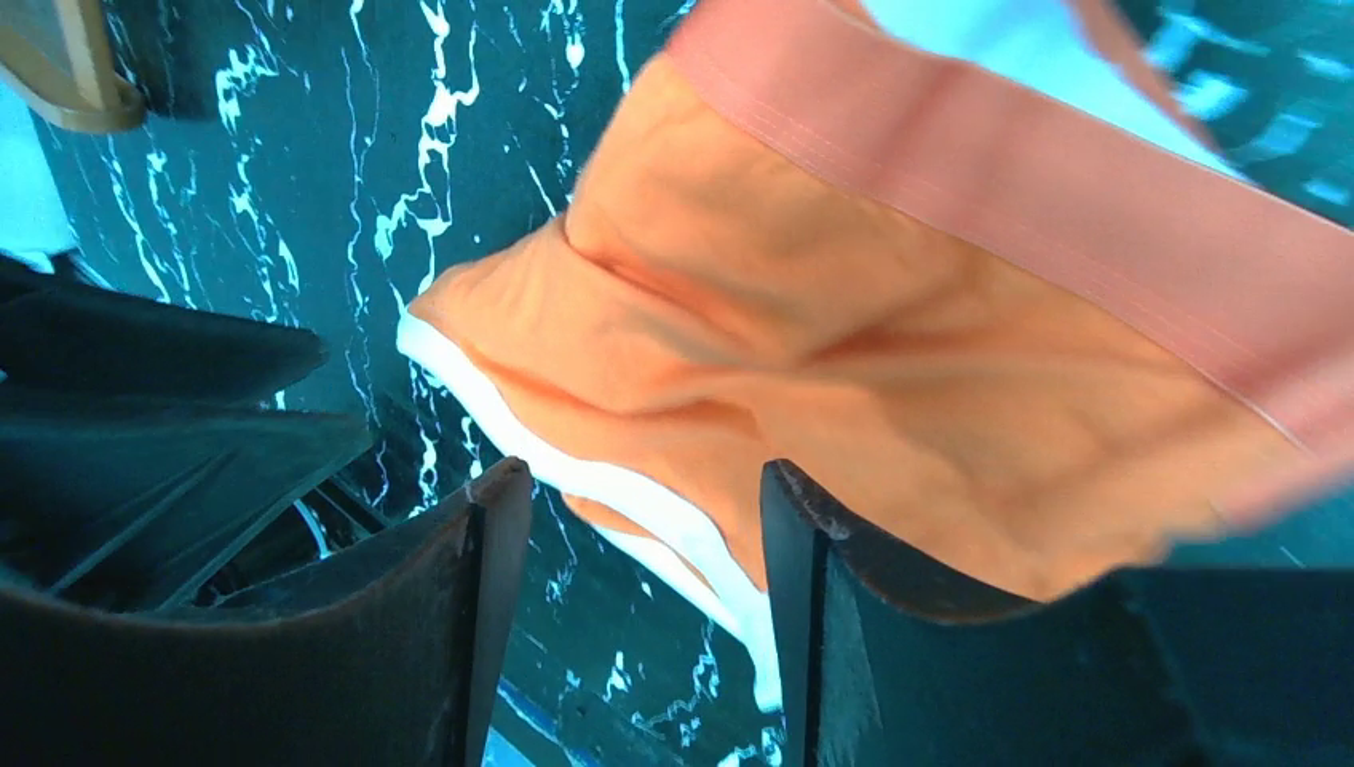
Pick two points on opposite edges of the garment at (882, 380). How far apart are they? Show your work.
Physical size ≈ 20.3 cm
Edge pixels: (679, 589), (1169, 87)
Apparent size = √((1169 - 679)² + (589 - 87)²) = 702 px
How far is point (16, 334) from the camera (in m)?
0.194
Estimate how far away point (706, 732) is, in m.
0.304
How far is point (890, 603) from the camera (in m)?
0.068
